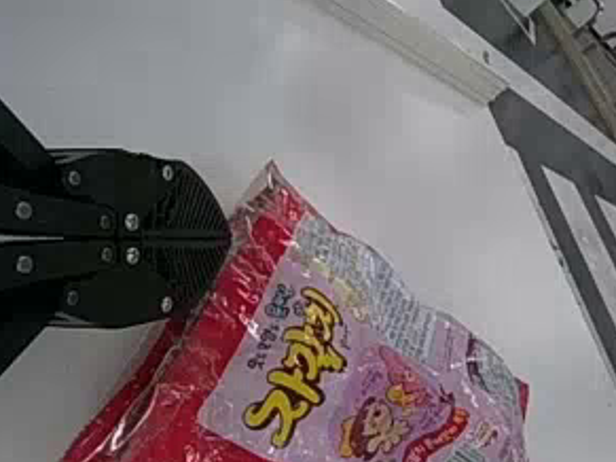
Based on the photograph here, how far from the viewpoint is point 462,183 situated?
48.2 centimetres

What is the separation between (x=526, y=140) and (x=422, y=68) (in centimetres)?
302.5

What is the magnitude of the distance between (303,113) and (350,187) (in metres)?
0.073

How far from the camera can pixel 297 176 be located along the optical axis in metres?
0.336

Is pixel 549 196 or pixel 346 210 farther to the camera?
pixel 549 196

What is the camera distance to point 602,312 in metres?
2.519

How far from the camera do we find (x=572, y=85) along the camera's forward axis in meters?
5.539

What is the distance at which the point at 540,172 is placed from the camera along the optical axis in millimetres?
3055

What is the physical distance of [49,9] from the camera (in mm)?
300

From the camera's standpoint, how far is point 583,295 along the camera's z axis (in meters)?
2.459

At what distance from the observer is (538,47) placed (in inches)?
210.26

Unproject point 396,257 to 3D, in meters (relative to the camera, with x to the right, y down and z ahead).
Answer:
(0.070, 0.021, 0.356)

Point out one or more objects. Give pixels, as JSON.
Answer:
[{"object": "bag", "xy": [367, 374]}]

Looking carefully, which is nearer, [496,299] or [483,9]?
[496,299]

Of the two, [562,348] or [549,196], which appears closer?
[562,348]

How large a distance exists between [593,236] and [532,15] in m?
4.794

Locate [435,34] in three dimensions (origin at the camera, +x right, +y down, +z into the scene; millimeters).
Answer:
(154, -238, 543)

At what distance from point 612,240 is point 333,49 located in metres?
3.733
